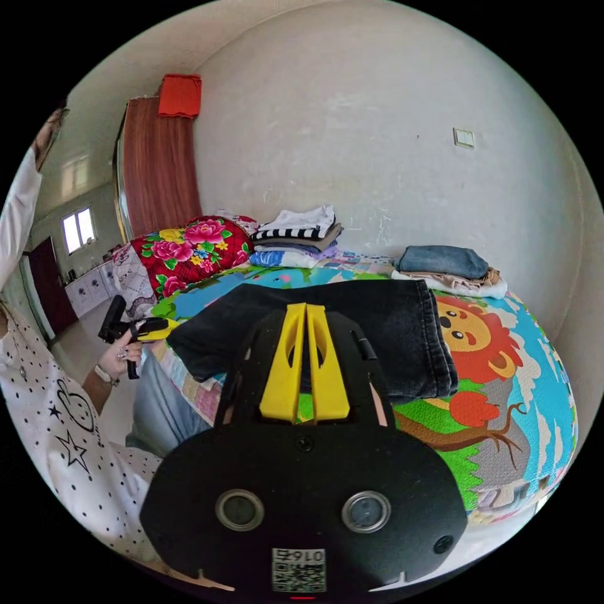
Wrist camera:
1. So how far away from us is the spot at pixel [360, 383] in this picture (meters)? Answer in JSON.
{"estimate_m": 0.067}
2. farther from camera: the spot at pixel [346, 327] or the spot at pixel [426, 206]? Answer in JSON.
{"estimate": "spot at pixel [426, 206]"}
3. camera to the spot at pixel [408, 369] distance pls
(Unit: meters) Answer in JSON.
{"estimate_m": 0.193}
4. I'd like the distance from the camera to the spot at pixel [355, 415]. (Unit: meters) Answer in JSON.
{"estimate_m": 0.057}
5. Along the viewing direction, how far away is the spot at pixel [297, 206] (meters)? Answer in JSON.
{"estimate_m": 0.979}
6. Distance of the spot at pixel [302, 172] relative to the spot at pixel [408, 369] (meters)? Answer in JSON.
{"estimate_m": 1.088}
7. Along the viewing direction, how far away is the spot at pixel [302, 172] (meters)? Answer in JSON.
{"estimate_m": 0.847}
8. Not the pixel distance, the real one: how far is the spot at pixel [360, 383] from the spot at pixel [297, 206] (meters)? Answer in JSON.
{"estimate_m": 1.119}
